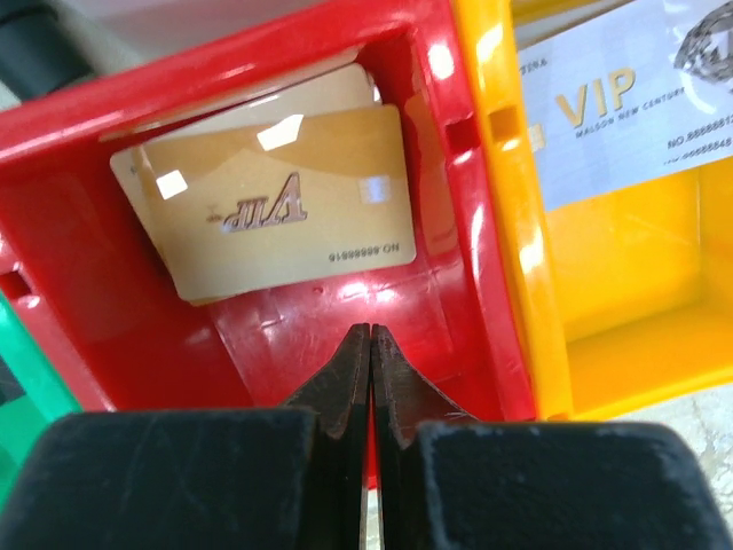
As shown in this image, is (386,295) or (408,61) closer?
(408,61)

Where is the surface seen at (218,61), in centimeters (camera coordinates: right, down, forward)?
(-3.3, -4.6, 9.4)

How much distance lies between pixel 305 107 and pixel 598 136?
9.8 centimetres

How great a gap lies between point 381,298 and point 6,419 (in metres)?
0.18

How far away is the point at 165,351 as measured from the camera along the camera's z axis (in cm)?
15.0

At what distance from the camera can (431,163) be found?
0.12 meters

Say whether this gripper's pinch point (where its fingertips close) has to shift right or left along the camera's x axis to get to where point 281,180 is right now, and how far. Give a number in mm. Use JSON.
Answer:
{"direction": "left", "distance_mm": 29}

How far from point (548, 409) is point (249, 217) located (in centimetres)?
11.2

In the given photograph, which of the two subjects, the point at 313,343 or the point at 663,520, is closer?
the point at 663,520

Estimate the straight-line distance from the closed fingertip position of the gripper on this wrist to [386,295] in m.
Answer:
0.05

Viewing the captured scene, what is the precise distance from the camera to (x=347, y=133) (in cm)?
14.3

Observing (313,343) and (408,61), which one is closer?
(408,61)

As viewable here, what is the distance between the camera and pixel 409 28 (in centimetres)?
9.5

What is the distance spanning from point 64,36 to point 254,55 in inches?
3.74

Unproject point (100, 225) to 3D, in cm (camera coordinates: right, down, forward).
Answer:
(-8.2, -1.7, 13.2)

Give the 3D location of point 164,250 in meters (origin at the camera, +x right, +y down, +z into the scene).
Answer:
(-0.071, -0.011, 0.151)

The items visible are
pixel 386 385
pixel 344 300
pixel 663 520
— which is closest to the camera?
pixel 663 520

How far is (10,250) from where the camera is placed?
10.2 centimetres

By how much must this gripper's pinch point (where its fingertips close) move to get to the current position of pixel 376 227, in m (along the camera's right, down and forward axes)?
(0.002, -0.037, 0.007)

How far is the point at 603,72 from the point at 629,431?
0.481ft

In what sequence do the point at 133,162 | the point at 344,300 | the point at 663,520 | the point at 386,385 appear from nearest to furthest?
the point at 663,520
the point at 386,385
the point at 133,162
the point at 344,300

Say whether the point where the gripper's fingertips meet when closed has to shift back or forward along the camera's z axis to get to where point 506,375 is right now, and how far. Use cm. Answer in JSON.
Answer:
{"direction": "back", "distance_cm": 2.1}

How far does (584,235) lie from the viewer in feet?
0.64

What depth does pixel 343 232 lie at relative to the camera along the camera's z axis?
156 millimetres

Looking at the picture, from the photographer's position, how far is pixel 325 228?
0.15 meters

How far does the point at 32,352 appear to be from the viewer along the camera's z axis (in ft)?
0.37

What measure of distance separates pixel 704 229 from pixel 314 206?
0.563 ft
